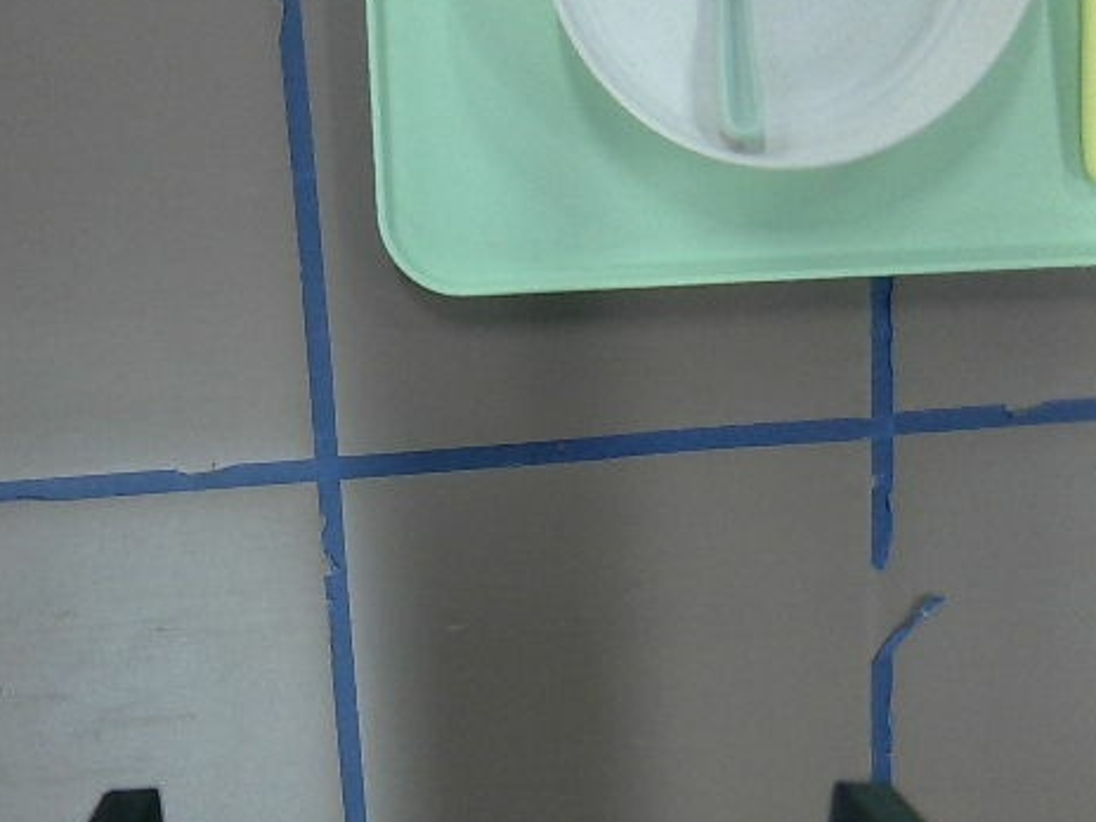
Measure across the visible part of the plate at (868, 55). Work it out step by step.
Actual span: about 15.5 cm
Opposite edges: (596, 76), (983, 76)
Span in pixels = 983 - 596 = 387 px
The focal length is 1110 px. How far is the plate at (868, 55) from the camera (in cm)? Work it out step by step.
Distance from the camera = focal length * actual span / span in pixels = 1110 * 15.5 / 387 = 44.5 cm
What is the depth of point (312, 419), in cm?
47.0
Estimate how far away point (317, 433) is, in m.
0.471
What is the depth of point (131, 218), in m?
0.456
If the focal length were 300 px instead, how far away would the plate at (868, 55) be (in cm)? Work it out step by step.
Distance from the camera = focal length * actual span / span in pixels = 300 * 15.5 / 387 = 12.0 cm
